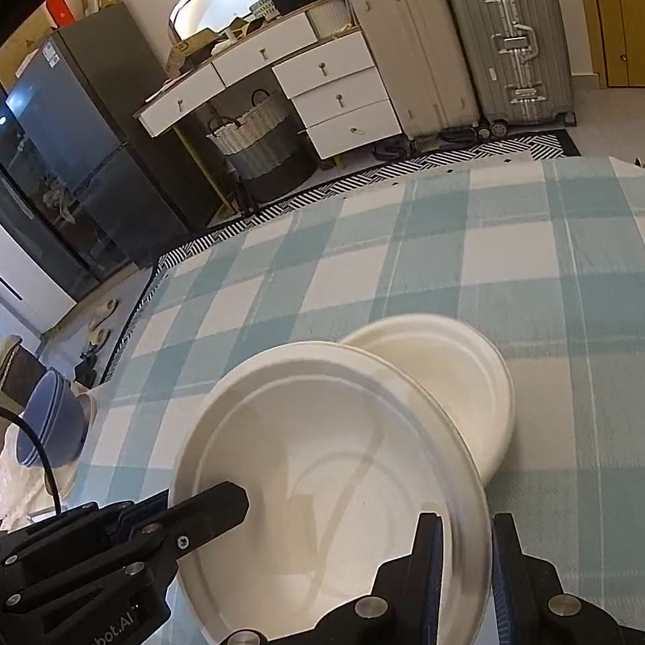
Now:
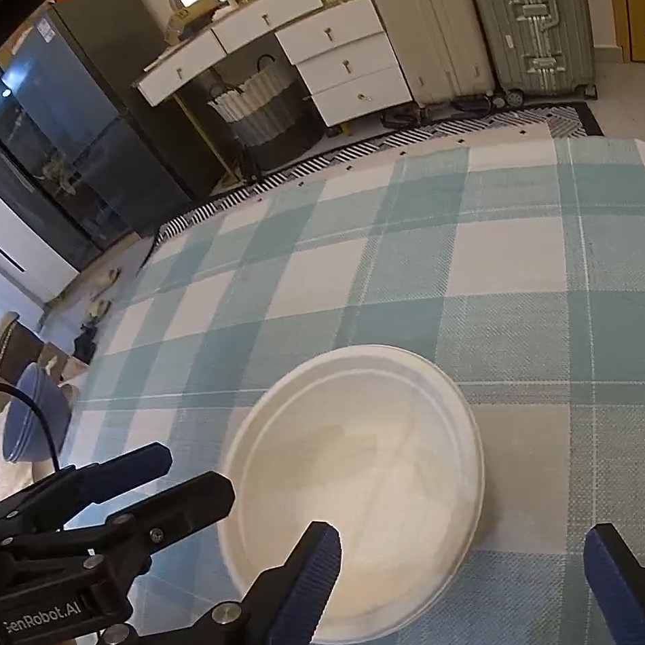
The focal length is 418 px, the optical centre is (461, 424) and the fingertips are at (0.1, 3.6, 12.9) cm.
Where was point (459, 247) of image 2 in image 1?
[468, 248]
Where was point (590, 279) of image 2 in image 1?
[577, 266]
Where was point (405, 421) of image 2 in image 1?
[444, 383]
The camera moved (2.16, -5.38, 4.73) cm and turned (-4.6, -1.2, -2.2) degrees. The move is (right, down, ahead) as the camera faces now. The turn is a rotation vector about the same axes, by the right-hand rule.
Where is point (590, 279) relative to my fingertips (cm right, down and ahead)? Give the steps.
Same point in image 1: (577, 266)
Lens distortion: too large to triangulate
Depth by eye: about 25.0 cm
Right of the camera: about 8.3 cm
Down from the camera: about -9.4 cm
From the fingertips = (right, down, depth) - fingertips = (8.3, -9.4, 25.0) - (0.1, 3.6, 12.9) = (8.2, -13.0, 12.1) cm
Between the fingers? no
